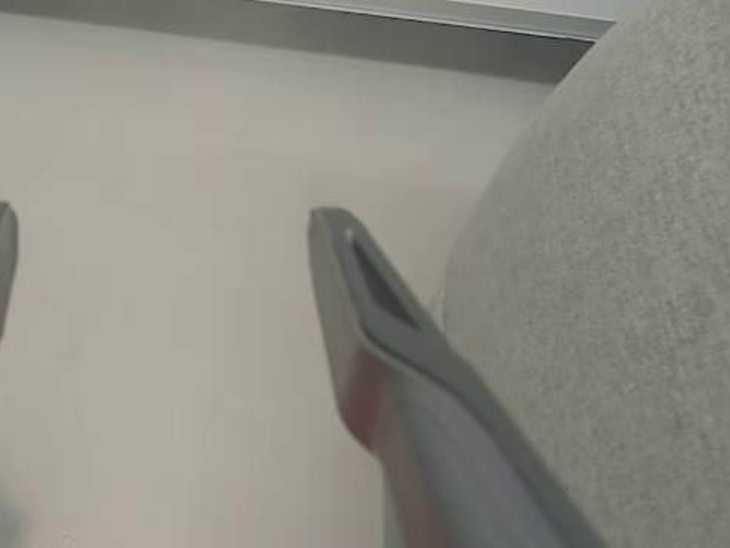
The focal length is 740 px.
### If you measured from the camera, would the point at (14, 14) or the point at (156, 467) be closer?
The point at (156, 467)

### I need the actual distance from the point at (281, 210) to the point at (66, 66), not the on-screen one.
Around 0.212m

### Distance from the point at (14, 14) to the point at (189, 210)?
Around 0.254m

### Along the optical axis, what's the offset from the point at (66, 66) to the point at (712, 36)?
Around -0.315m

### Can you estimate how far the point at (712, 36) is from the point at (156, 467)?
Around 0.320m

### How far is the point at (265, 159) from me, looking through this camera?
Around 0.527m

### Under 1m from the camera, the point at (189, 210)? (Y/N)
Y

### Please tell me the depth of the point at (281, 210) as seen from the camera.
Around 0.508m

